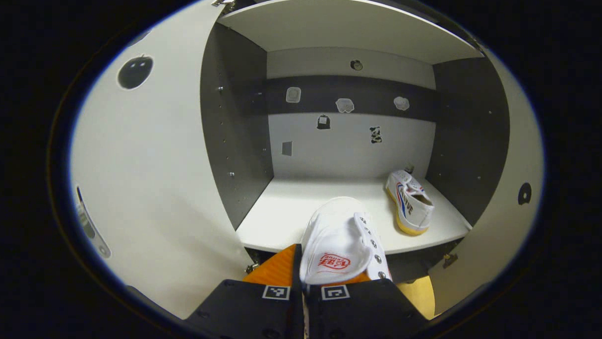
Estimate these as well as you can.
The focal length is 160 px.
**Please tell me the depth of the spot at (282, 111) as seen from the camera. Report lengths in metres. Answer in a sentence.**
From the viewpoint of this photo, the spot at (282, 111) is 0.398 m away.

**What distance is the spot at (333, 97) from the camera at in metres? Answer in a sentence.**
The camera sees the spot at (333, 97) at a depth of 0.362 m.

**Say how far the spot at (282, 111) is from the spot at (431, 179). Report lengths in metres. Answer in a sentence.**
The direct distance between the spot at (282, 111) and the spot at (431, 179) works out to 0.498 m.

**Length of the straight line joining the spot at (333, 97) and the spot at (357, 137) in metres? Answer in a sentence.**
The distance from the spot at (333, 97) to the spot at (357, 137) is 0.136 m.

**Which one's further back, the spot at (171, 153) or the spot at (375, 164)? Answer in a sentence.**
Comparing how far the spot at (171, 153) and the spot at (375, 164) are from the camera, the farther is the spot at (375, 164).

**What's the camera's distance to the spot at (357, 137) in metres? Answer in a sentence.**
The camera sees the spot at (357, 137) at a depth of 0.400 m.

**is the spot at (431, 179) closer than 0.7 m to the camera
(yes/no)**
Yes

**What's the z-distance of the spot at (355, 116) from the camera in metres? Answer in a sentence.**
The estimated depth of the spot at (355, 116) from the camera is 0.376 m.

